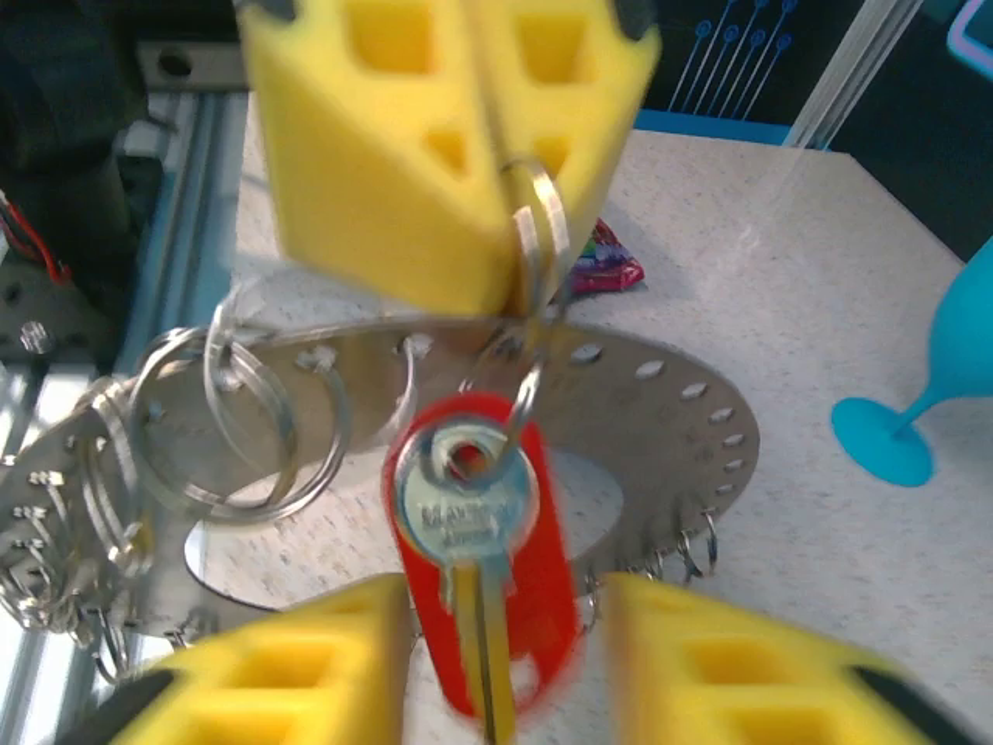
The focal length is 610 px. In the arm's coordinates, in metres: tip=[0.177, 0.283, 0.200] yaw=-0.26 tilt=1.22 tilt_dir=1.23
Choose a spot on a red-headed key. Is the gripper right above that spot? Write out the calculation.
Red-headed key: at (477, 536)
Where the gripper would land: (507, 604)
Gap right in the image ≈ -0.009 m
Gap up in the image ≈ 0.000 m
Image right, in the arm's axes = (cos(yaw), sin(yaw)) = (cos(-0.26), sin(-0.26)) = (0.966, -0.257)
Image up, in the arm's axes = (-sin(yaw), cos(yaw)) = (0.257, 0.966)
Move = gap right × image right + gap up × image up = -0.009 × (0.966, -0.257) + 0.000 × (0.257, 0.966) = (-0.009, 0.002) m
Target = tip + move = (0.177, 0.283) + (-0.009, 0.002) = (0.168, 0.285) m
Distance to move = √((-0.009)² + 0.002²) = 0.009 m
Lined up (within 0.02 m)? 0.009 < 0.02, so yes
